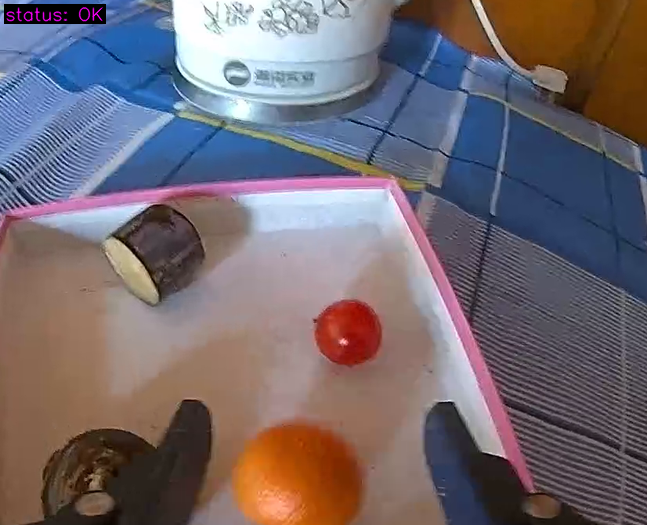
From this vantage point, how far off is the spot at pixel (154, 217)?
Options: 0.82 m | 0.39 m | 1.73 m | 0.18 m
0.18 m
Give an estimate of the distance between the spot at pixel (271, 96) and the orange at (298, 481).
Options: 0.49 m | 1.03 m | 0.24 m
0.24 m
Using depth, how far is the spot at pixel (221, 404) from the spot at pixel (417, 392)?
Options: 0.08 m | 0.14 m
0.08 m
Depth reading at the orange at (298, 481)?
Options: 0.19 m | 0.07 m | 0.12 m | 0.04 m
0.12 m
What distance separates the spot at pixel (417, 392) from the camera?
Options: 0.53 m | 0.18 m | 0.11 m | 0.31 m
0.18 m
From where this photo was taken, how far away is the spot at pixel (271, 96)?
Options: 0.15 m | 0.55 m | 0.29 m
0.29 m
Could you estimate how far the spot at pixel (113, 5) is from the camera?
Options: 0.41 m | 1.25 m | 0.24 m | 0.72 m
0.41 m
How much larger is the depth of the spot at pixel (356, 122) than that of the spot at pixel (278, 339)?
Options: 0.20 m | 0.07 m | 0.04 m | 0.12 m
0.12 m
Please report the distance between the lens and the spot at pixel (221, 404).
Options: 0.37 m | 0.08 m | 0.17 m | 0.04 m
0.17 m
